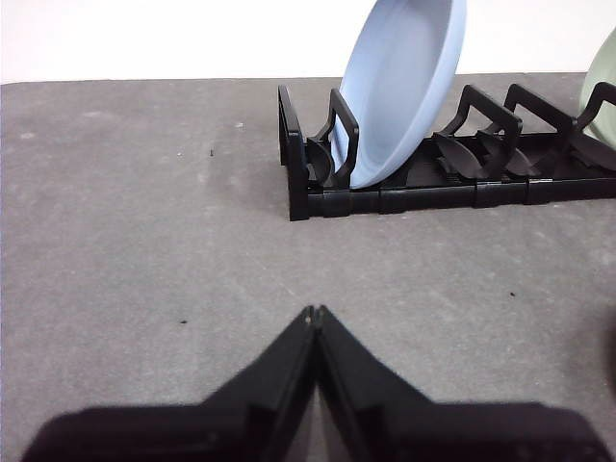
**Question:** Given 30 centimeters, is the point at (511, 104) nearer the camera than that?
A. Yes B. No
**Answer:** B

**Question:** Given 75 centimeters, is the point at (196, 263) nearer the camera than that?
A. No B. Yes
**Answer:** B

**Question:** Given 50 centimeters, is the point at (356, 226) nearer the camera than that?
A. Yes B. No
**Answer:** A

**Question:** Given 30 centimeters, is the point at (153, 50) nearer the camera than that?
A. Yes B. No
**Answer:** B

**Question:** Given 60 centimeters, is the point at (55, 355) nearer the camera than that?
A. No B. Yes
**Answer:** B

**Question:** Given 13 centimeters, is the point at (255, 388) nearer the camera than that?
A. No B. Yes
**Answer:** B

